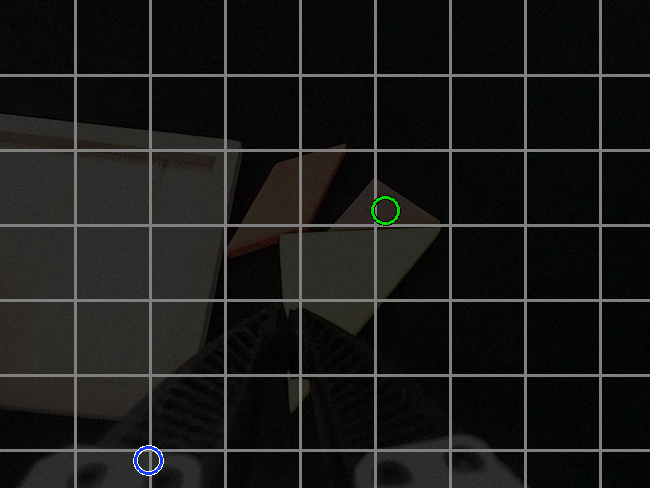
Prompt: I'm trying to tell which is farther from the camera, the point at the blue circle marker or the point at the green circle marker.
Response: point at the green circle marker

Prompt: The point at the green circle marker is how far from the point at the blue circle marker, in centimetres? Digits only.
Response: 14.4

